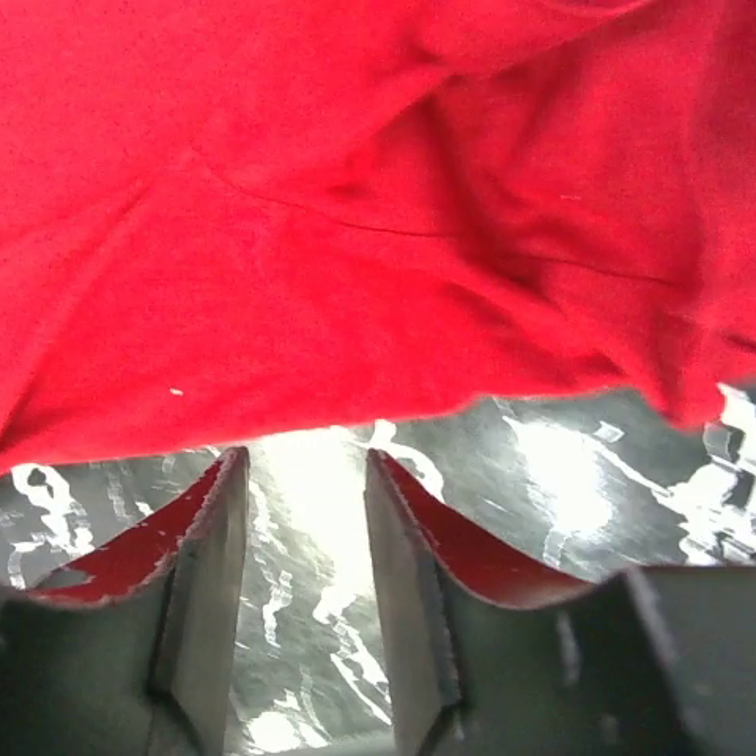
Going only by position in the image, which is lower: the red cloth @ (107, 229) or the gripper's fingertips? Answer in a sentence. The gripper's fingertips are lower in the image.
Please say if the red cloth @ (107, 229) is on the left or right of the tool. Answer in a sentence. Measured against the claw, the red cloth lies left.
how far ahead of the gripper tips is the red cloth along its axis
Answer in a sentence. The axial distance from the jaws to the red cloth is 142 mm.
